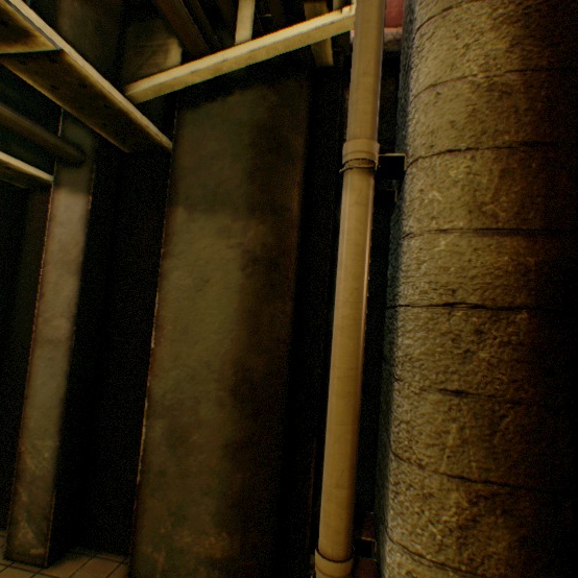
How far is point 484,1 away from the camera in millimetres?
1699

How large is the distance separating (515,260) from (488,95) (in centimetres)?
85

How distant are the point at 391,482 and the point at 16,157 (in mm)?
4803

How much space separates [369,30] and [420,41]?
0.43 m

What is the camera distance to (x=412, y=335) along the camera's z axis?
172cm

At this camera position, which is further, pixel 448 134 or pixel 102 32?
pixel 102 32

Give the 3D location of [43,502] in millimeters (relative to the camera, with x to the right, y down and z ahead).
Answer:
(-2579, 2252, 3621)

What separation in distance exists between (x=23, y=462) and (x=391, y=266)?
434 cm

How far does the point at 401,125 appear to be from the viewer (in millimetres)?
2454

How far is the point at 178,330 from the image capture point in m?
3.48

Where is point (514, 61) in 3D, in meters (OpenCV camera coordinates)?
(1.13, -1.14, 1.63)

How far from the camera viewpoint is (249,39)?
10.0 feet

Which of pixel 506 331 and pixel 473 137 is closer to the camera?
pixel 506 331

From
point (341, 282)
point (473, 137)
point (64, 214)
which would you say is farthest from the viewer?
point (64, 214)

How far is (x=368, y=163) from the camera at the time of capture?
2.09 m

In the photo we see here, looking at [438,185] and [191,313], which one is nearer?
[438,185]

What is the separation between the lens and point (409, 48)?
220 centimetres

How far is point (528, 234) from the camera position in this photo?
1543 millimetres

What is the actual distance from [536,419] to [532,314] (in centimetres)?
48

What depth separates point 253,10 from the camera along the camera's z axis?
3.07 metres

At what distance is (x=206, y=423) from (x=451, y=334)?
8.57ft

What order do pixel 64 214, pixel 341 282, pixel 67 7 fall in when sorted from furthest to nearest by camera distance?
pixel 64 214 > pixel 67 7 > pixel 341 282

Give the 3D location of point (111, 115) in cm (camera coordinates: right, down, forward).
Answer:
(-175, -171, 340)
